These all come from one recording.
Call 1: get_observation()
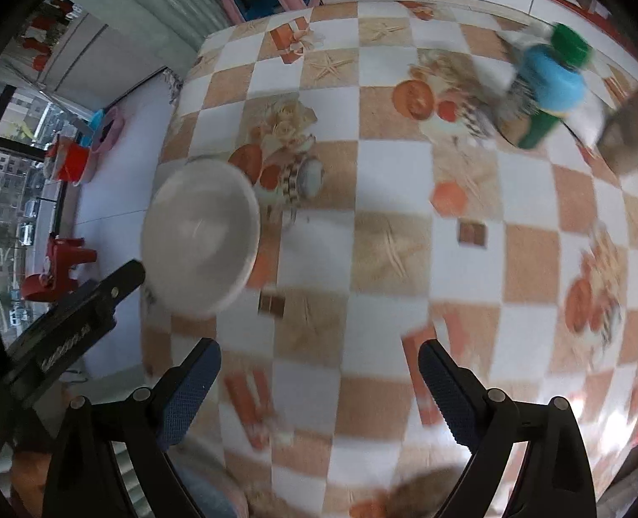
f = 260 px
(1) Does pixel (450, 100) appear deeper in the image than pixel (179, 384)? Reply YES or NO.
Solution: YES.
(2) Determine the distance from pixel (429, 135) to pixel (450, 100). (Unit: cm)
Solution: Looks like 4.8 cm.
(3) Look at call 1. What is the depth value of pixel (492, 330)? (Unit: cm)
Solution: It's 15.5 cm away.
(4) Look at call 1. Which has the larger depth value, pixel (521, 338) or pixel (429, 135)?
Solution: Pixel (429, 135) is further away.
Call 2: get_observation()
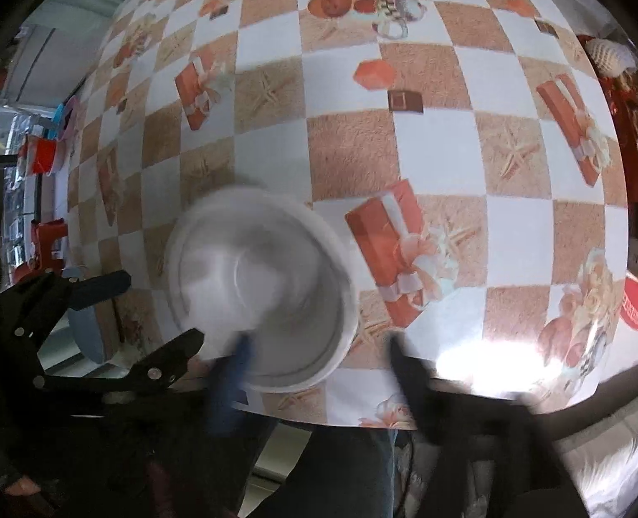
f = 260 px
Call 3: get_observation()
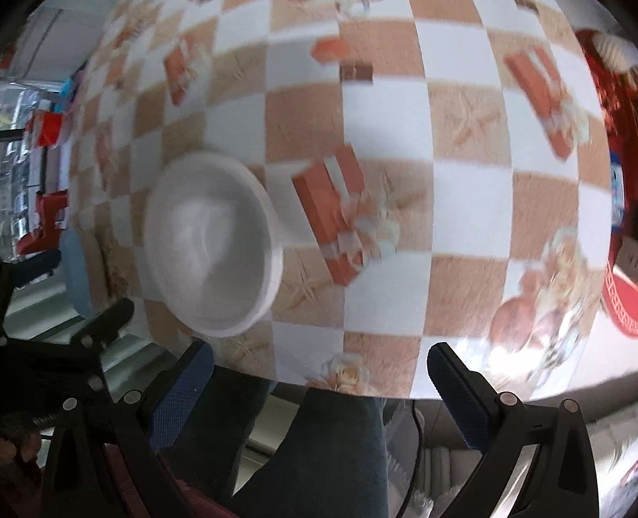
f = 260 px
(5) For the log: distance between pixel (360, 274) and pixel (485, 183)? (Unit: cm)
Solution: It's about 10.8 cm.
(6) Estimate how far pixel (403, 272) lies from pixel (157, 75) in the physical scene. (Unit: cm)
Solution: Looks like 33.3 cm.
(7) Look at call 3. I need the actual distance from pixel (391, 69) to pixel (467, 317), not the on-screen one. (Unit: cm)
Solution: ~18.3 cm
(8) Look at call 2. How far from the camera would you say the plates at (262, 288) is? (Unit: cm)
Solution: 19.3 cm, roughly.
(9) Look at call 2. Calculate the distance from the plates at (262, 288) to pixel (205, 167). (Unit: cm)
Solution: Best guess: 11.0 cm.
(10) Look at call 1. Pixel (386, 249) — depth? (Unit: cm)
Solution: 18.4 cm.
